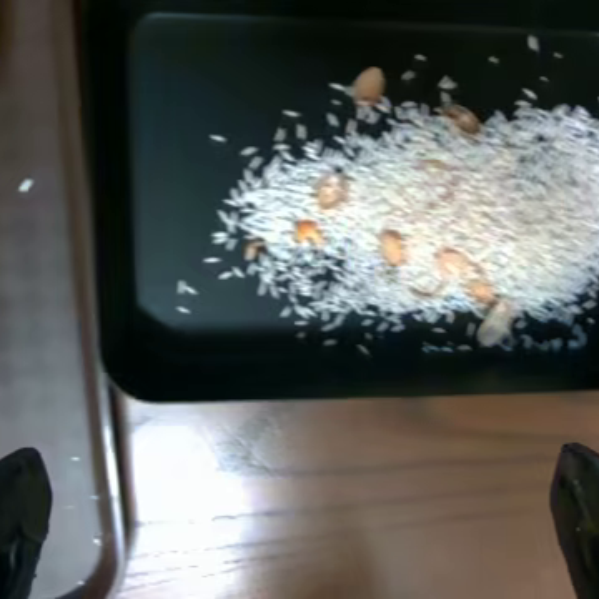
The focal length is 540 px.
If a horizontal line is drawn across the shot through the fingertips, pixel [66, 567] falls below it.
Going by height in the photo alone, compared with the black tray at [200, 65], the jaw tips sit lower.
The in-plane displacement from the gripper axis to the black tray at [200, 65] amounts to 4.4 cm left and 6.5 cm up.
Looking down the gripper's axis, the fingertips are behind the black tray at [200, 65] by 20.8 cm.
